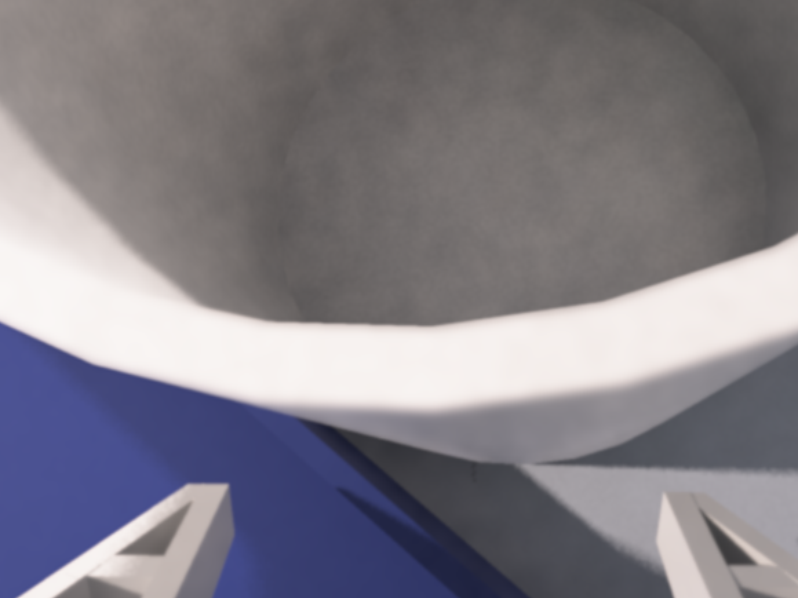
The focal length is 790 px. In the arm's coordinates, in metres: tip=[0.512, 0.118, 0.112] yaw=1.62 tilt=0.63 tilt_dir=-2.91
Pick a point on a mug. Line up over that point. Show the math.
Mug: at (438, 182)
Going straight down, the gripper lands at: (466, 507)
Offset right in the picture: about -0.004 m
Offset up in the picture: about 0.048 m
Picture right, in the arm's axes = (cos(yaw), sin(yaw)) = (cos(1.62), sin(1.62)) = (-0.049, 0.999)
Picture up, in the arm's axes = (-sin(yaw), cos(yaw)) = (-0.999, -0.049)
Move = offset right * picture right + offset up * picture up = -0.004 * (-0.049, 0.999) + 0.048 * (-0.999, -0.049) = (-0.048, -0.006) m
Target = tip + move = (0.512, 0.118) + (-0.048, -0.006) = (0.464, 0.112) m
Length of the move = sqrt((-0.048)^2 + (-0.006)^2) = 0.048 m
Already lined up (within 0.02 m)? 0.048 >= 0.02, so no
